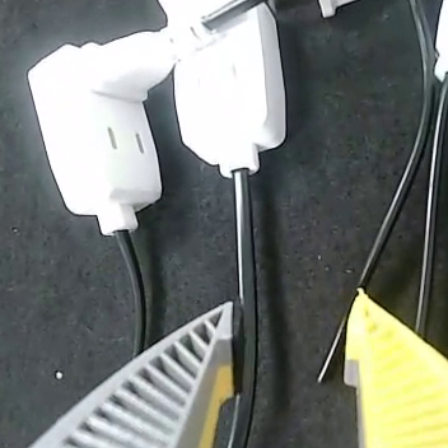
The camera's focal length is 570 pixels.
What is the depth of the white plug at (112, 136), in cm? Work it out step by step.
Physical size ≈ 5.6 cm
Edges: (98, 45), (128, 229)
Size in pixels = √((128 − 98)² + (229 − 45)²) = 186 px
Depth = focal length × physical size / size in pixels = 570 × 5.6 / 186 = 17.2 cm
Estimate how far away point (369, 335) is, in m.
0.120
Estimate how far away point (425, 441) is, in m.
0.090
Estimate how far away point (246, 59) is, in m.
0.167
